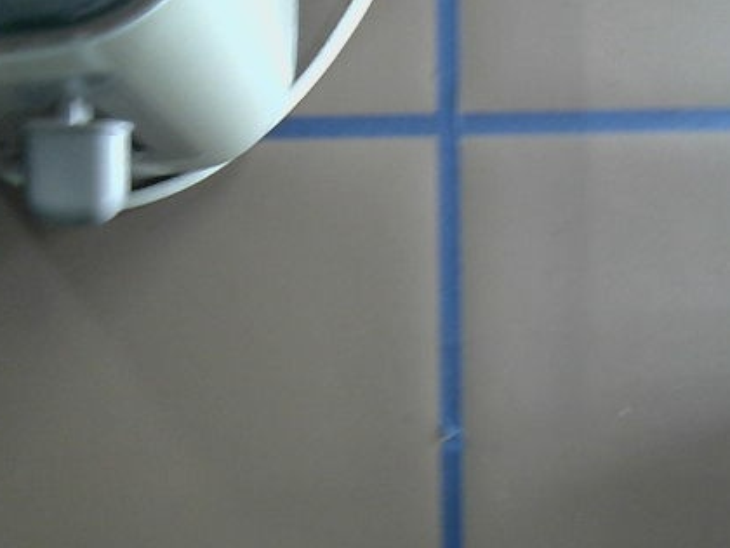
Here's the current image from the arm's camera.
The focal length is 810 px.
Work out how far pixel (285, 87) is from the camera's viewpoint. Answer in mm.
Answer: Around 337 mm.
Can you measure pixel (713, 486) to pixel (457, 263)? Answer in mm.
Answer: Around 152 mm.
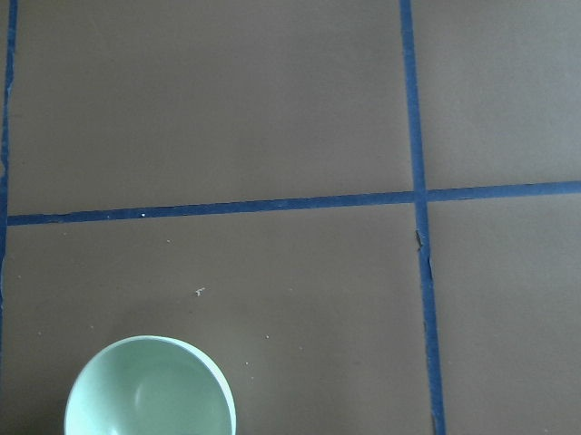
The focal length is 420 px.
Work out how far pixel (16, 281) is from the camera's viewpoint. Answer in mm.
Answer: Around 406 mm.
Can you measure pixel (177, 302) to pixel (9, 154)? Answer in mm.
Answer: Around 232 mm.
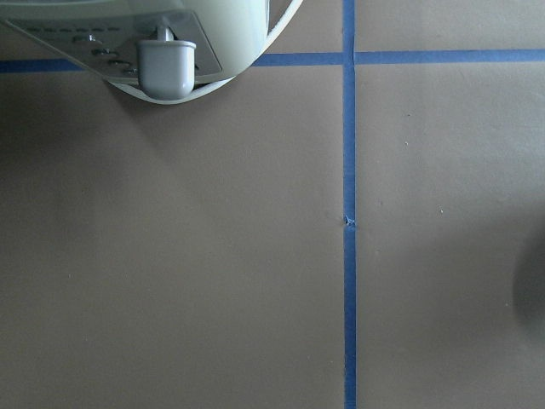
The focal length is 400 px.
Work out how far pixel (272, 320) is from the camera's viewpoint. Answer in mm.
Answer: Around 340 mm.
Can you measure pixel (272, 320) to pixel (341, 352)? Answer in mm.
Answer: Around 66 mm.
